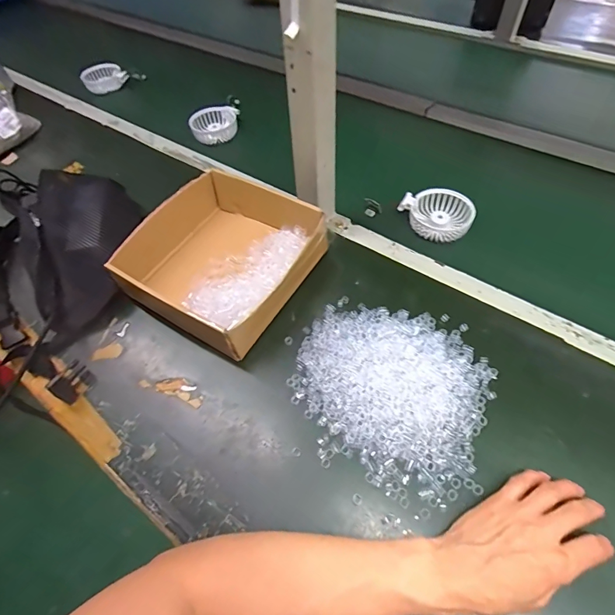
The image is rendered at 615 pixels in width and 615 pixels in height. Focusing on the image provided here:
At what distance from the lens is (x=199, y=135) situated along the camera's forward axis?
74.0cm

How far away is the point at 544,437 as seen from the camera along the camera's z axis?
0.37 m

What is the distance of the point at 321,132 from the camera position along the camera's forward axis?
1.504ft

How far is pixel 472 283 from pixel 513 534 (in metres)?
0.29

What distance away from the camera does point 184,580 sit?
0.27 meters

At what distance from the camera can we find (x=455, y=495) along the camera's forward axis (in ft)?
1.16

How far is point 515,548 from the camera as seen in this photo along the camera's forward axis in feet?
0.95

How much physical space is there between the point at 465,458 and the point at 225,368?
10.64 inches

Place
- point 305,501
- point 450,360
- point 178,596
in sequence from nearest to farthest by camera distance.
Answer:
1. point 178,596
2. point 305,501
3. point 450,360

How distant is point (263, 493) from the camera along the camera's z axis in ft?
1.21

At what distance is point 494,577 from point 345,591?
111 millimetres

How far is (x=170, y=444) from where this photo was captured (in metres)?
0.40

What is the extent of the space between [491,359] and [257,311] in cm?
26.5

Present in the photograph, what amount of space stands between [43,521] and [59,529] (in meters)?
0.04

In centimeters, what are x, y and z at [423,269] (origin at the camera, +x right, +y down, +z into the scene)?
(15.4, -5.1, 50.8)

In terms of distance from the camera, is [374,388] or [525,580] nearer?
[525,580]

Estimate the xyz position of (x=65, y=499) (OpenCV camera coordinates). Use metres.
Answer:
(-0.628, 0.498, 0.991)

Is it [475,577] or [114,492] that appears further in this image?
[114,492]

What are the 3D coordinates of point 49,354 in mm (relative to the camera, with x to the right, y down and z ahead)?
(-314, 57, 466)

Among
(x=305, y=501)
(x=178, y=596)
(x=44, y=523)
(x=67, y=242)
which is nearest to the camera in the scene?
(x=178, y=596)

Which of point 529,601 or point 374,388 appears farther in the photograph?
point 374,388

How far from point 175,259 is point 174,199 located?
0.08m

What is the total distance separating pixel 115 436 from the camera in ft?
1.34
